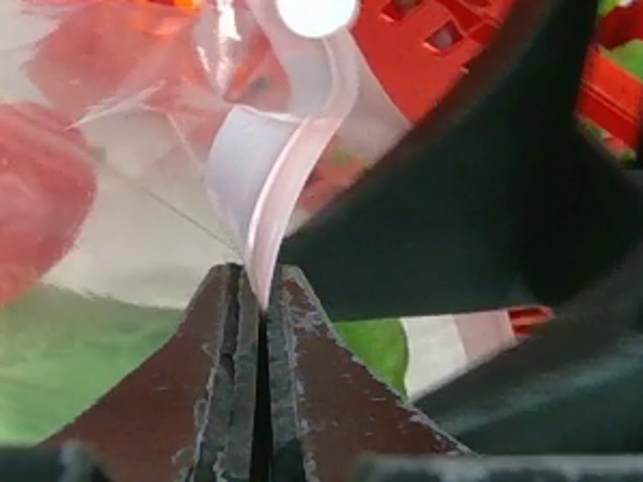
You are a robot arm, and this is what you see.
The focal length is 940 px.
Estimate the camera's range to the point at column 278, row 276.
13.7 cm
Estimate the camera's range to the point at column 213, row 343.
10.7 cm
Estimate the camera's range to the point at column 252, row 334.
11.5 cm
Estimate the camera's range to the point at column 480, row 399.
15.4 cm
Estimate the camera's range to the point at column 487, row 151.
20.6 cm
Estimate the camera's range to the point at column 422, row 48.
29.6 cm
